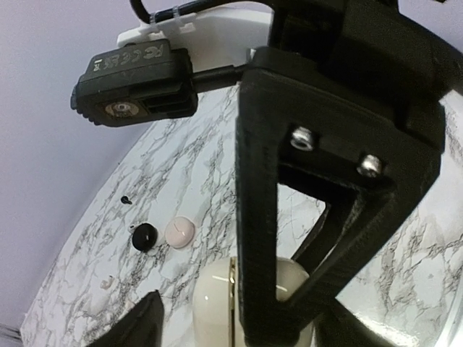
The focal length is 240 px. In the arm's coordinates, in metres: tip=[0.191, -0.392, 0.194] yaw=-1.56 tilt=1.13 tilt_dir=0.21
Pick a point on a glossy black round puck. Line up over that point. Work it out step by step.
Glossy black round puck: at (143, 236)
Where the gripper would land: (238, 305)
Error right in the picture ≈ -0.241 m
Error up in the picture ≈ 0.141 m
Picture right, in the arm's axes = (cos(yaw), sin(yaw)) = (cos(-1.56), sin(-1.56)) = (0.011, -1.000)
Picture up, in the arm's axes = (-sin(yaw), cos(yaw)) = (1.000, 0.011)
Move = error right × picture right + error up × picture up = -0.241 × (0.011, -1.000) + 0.141 × (1.000, 0.011) = (0.138, 0.243) m
New position = tip + move = (0.191, -0.392) + (0.138, 0.243) = (0.329, -0.149) m
Length of the move = √(0.138² + 0.243²) = 0.279 m
Already lined up (within 0.02 m)? 0.279 ≥ 0.02, so no
